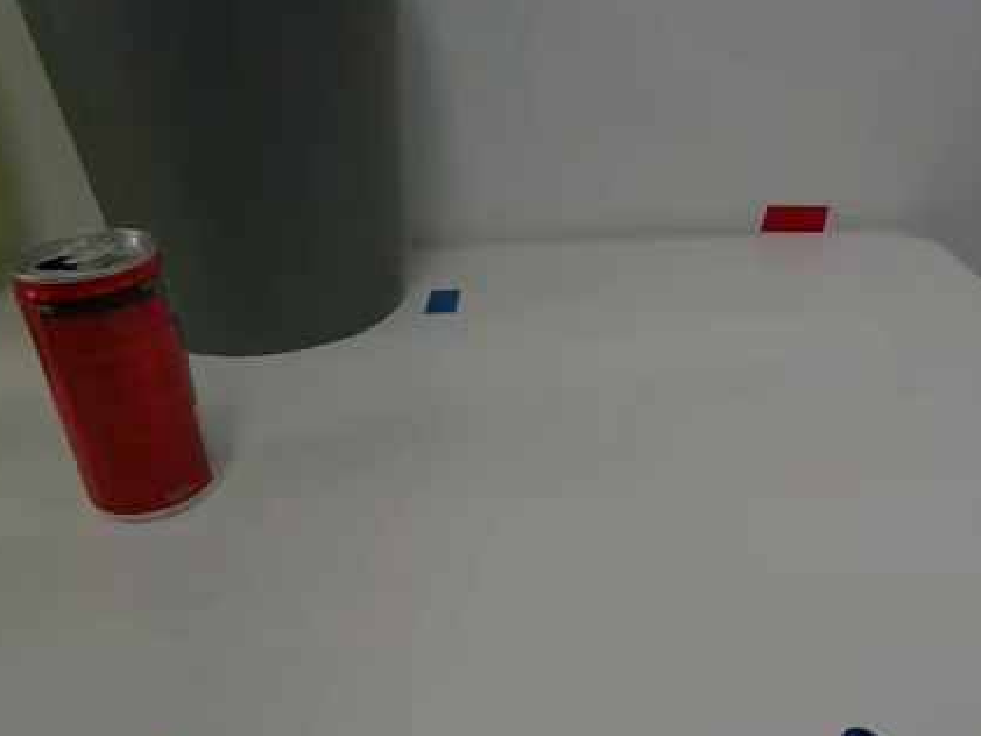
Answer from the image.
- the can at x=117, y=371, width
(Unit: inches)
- Somewhere near 2 inches.
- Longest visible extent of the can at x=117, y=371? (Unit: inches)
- My estimate is 4 inches.
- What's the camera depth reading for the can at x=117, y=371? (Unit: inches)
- Looks like 13 inches.
